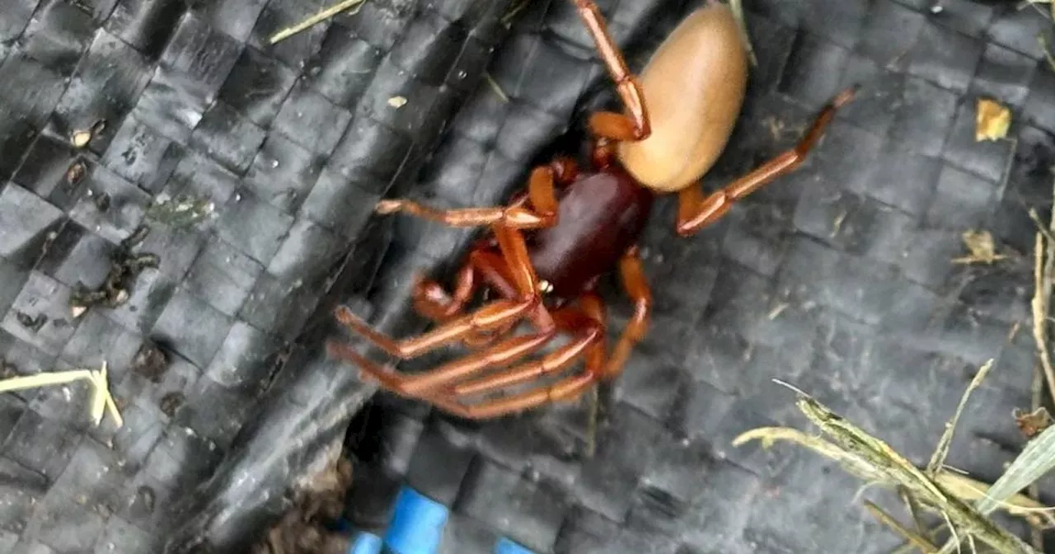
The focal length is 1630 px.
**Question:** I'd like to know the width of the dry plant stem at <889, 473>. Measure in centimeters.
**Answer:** 0.1 cm

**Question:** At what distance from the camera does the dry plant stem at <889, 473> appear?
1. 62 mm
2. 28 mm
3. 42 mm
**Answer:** 1

